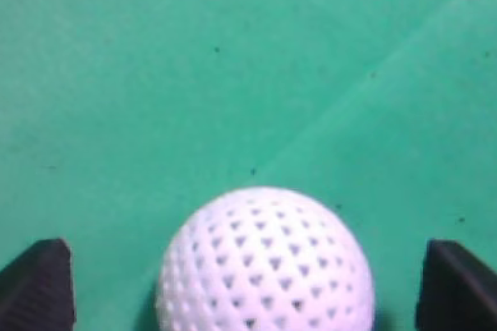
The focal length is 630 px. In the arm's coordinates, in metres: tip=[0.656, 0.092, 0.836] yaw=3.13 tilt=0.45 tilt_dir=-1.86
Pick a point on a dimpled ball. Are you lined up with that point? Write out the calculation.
Dimpled ball: pixel (267, 303)
Where the gripper would land: (251, 288)
Offset right in the picture ~ -0.001 m
Offset up in the picture ~ 0.002 m
Picture right, in the arm's axes = (cos(yaw), sin(yaw)) = (cos(3.13), sin(3.13)) = (-1.000, 0.012)
Picture up, in the arm's axes = (-sin(yaw), cos(yaw)) = (-0.012, -1.000)
Move = offset right * picture right + offset up * picture up = -0.001 * (-1.000, 0.012) + 0.002 * (-0.012, -1.000) = (0.001, -0.002) m
New position = tip + move = (0.656, 0.092) + (0.001, -0.002) = (0.657, 0.090) m
Distance to move = sqrt(0.001**2 + (-0.002)**2) = 0.002 m
Lined up (within 0.02 m)? 0.002 < 0.02, so yes
